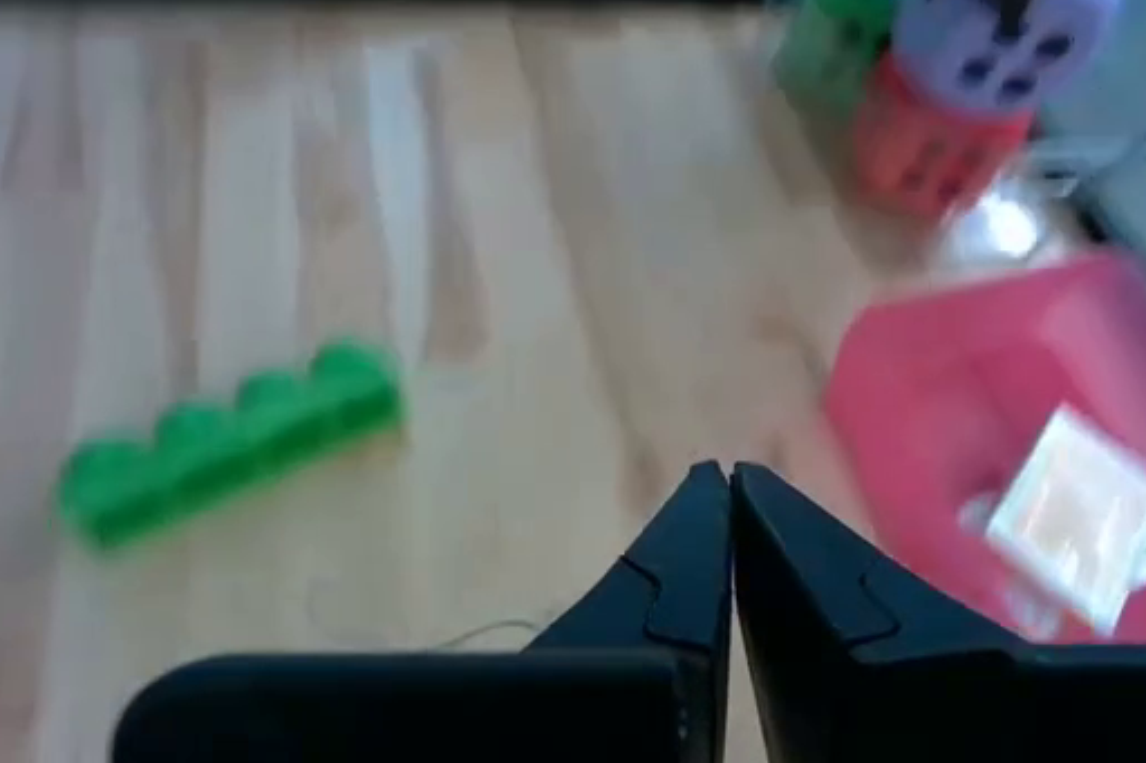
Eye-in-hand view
Prompt: Edge to edge, how wide is the green brick at pixel (222,448)? A rough figure will do.
Response: 4 centimetres

Prompt: Which is closer: the pink tray, the green brick at pixel (222,448)?
Response: the green brick

Prompt: What's the as-the-crow-flies distance from the pink tray at pixel (963,361) to the green brick at pixel (222,448)? A rough figure will do.
Response: 37 centimetres

